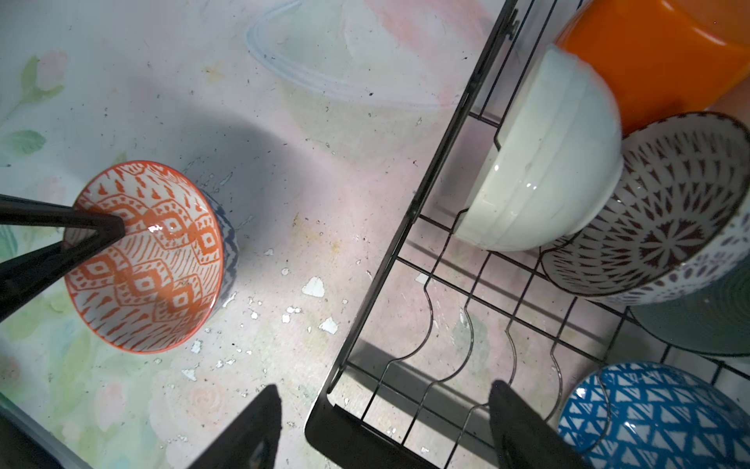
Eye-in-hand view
Q: If I pad the canvas so the brown-patterned bowl at column 665, row 238 ends up centred, which side needs no padding, right or left?
A: Left.
Q: To push the white bowl at column 545, row 183 off the nearer of the photo's left and right edges, which side of it do I poke, left or right?
A: Left.
